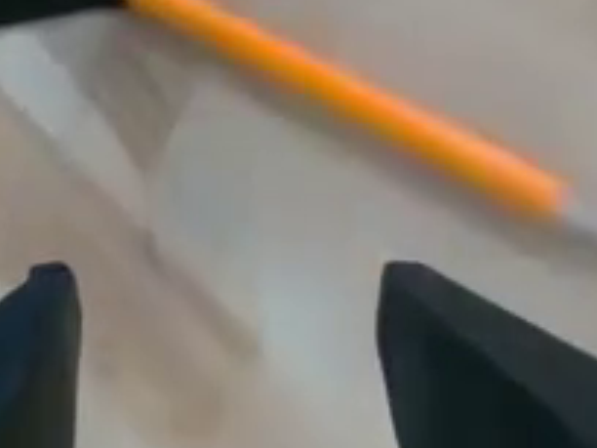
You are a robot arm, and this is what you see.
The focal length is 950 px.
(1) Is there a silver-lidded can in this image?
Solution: no
